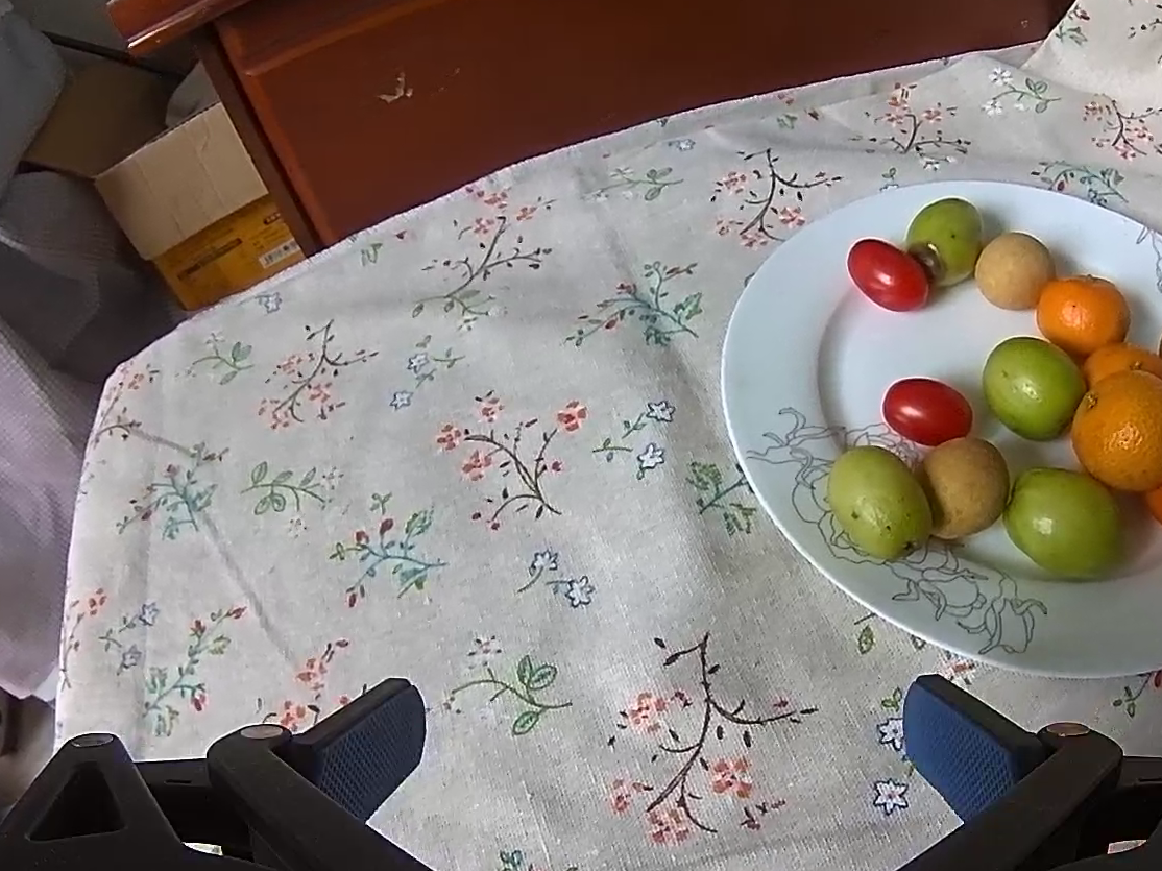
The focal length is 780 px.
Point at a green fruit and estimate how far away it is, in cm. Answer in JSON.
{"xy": [875, 496], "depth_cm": 19.1}
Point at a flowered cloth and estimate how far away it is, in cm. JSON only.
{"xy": [446, 458], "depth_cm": 26.1}
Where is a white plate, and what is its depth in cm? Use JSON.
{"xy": [812, 359], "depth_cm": 24.9}
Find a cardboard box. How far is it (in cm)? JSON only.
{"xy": [192, 203], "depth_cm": 39.4}
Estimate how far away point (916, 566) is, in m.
0.20
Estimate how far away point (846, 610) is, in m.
0.21
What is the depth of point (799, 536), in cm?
20.7
